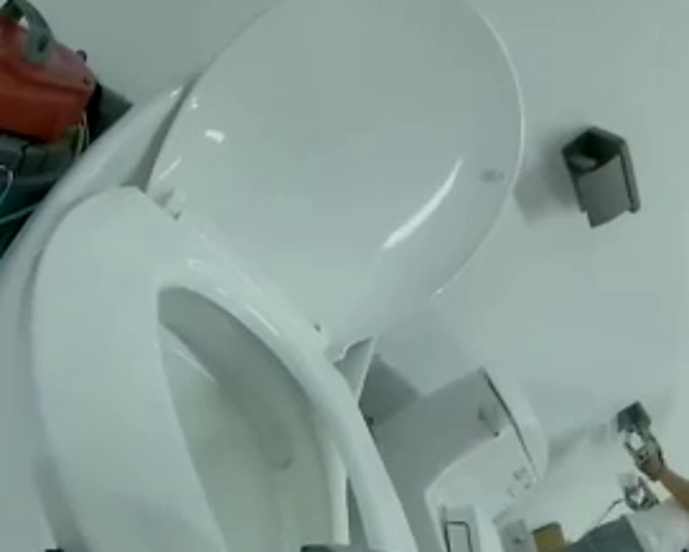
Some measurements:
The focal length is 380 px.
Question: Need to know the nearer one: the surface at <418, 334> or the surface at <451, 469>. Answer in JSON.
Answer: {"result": "surface at <451, 469>"}

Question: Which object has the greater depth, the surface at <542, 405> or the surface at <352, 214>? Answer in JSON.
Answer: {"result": "surface at <542, 405>"}

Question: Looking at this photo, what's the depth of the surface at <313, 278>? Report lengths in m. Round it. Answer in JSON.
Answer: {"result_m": 0.47}

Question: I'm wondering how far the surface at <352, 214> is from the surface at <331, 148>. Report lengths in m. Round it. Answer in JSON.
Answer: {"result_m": 0.08}

